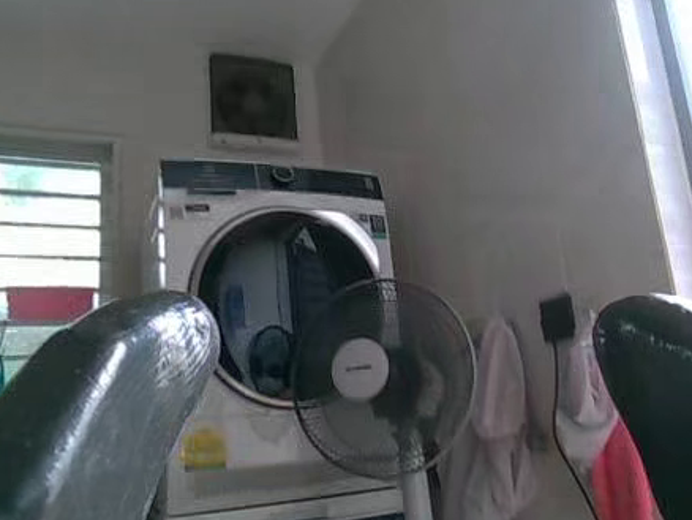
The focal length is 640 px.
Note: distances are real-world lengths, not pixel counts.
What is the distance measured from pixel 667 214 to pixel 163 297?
39.51 inches

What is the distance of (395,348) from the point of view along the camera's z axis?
1.117m

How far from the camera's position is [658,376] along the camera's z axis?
0.281 ft

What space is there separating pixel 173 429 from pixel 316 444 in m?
1.005

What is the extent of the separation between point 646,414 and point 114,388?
7.0 centimetres

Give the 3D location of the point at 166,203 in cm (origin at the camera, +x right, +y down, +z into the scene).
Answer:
(-38.0, -12.0, 135.1)

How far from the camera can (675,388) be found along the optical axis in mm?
82

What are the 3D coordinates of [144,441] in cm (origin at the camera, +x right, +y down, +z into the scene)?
(-2.5, 2.2, 7.8)

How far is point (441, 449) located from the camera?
1043 millimetres

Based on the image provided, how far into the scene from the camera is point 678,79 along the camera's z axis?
3.324ft

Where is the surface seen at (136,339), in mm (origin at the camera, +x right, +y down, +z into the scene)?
(-25, 9, 77)

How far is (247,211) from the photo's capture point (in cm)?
139.2

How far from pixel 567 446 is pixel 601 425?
0.204ft

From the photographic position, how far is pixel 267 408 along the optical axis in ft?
4.288

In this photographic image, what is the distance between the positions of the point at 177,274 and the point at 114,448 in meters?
1.272

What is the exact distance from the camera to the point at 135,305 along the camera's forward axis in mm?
83

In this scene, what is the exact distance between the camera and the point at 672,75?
102.1 centimetres

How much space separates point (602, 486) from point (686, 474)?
1.016 m
